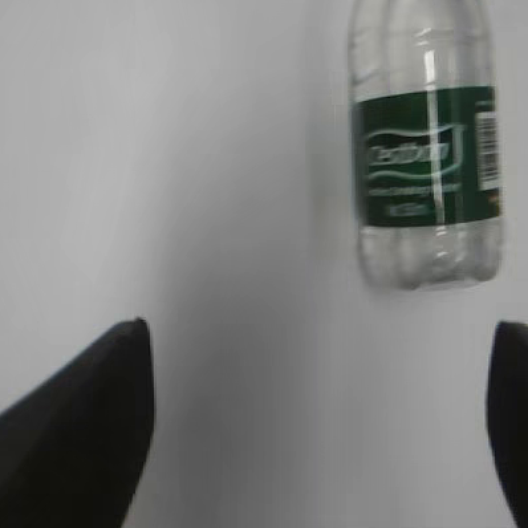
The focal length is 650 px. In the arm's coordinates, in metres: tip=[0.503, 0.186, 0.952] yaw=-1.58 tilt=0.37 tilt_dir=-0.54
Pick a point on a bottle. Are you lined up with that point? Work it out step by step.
Bottle: pixel (421, 65)
Where the gripper would land: (236, 247)
Error right in the picture ≈ 0.067 m
Error up in the picture ≈ 0.077 m
Picture right, in the arm's axes = (cos(yaw), sin(yaw)) = (cos(-1.58), sin(-1.58)) = (-0.009, -1.000)
Picture up, in the arm's axes = (-sin(yaw), cos(yaw)) = (1.000, -0.009)
Move = error right * picture right + error up * picture up = 0.067 * (-0.009, -1.000) + 0.077 * (1.000, -0.009) = (0.076, -0.068) m
New position = tip + move = (0.503, 0.186) + (0.076, -0.068) = (0.579, 0.118) m
Distance to move = sqrt(0.076^2 + (-0.068)^2) = 0.102 m
Lined up (within 0.02 m)? 0.102 >= 0.02, so no
